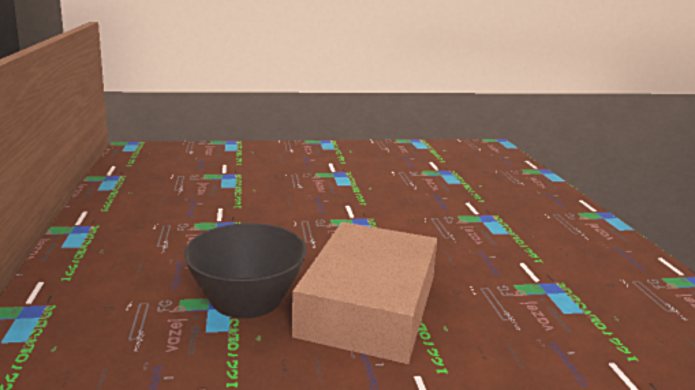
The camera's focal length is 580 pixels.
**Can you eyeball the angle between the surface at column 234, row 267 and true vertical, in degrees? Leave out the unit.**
27

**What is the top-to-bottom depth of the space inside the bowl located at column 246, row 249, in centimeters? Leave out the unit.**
7.1

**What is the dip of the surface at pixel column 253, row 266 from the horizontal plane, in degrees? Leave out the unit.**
63

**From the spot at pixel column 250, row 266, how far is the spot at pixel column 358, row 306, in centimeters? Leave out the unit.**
22.6

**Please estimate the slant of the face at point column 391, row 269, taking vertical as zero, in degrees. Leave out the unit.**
90

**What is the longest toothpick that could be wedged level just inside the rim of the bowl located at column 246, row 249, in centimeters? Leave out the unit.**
15.6

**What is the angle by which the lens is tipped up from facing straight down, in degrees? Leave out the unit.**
67

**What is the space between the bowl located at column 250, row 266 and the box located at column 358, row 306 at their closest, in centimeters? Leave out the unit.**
1.1

